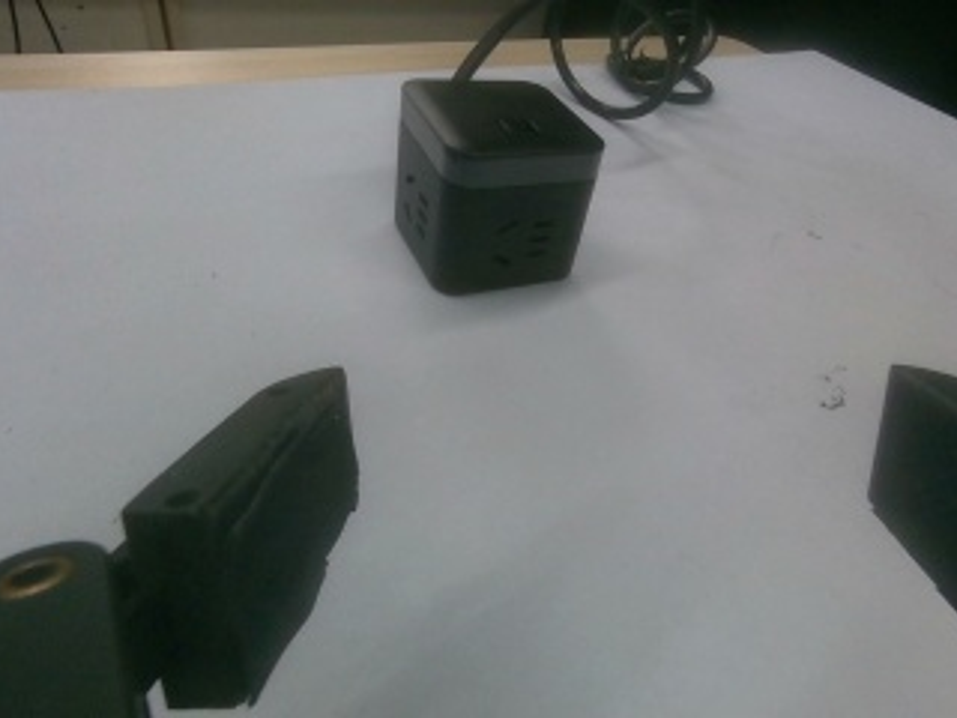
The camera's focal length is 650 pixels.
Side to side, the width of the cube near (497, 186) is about 7.4 cm.
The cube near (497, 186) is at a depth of 21.4 cm.
